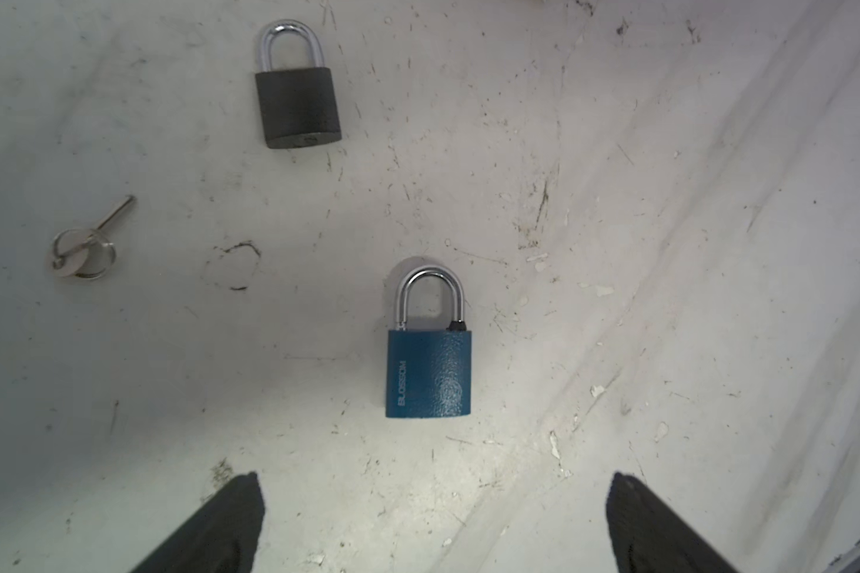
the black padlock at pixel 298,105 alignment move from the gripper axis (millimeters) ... left: 57; up: 72
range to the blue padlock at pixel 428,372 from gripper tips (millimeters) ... 76
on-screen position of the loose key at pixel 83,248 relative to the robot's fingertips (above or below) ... above
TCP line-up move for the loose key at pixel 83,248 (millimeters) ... left: 142; up: 25
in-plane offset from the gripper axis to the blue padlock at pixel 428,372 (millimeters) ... left: 3; down: 23
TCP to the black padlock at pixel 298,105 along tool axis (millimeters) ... 120
